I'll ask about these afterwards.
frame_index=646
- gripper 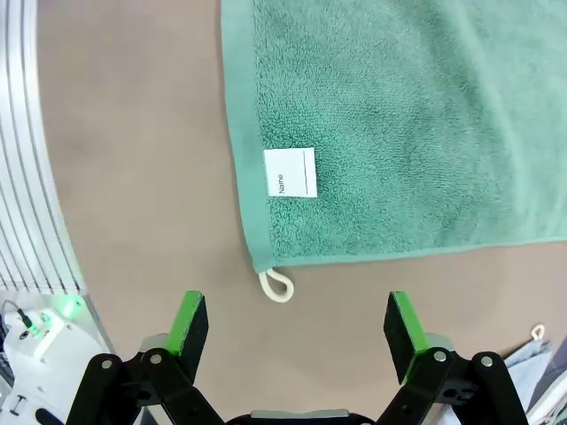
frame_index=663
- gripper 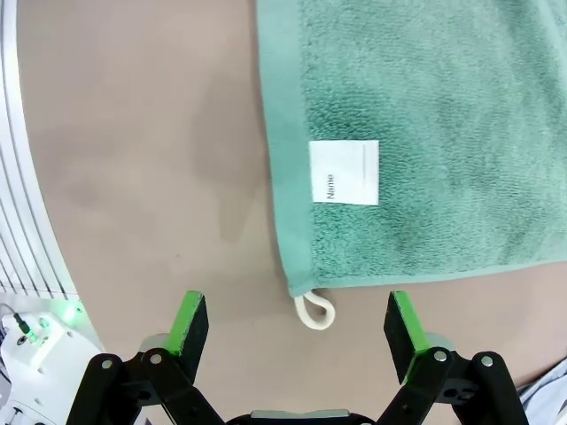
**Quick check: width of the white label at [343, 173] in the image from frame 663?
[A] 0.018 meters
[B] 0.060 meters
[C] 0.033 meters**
[C]

